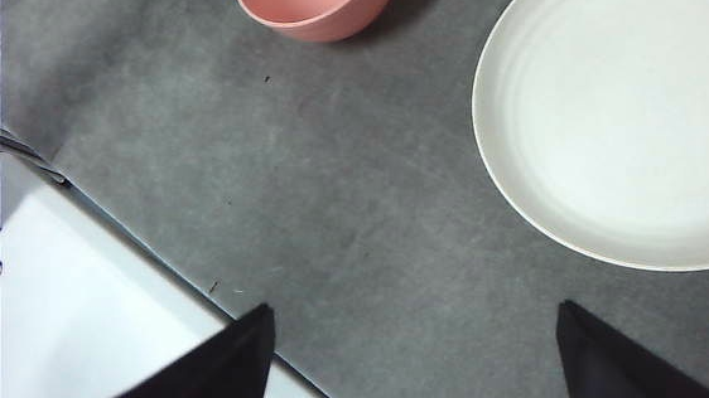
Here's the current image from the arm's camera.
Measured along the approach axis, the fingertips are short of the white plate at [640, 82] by 21.3cm.
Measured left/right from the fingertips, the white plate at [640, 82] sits 12.6cm right.
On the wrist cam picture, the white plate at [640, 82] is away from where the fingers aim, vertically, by 1.0cm up.
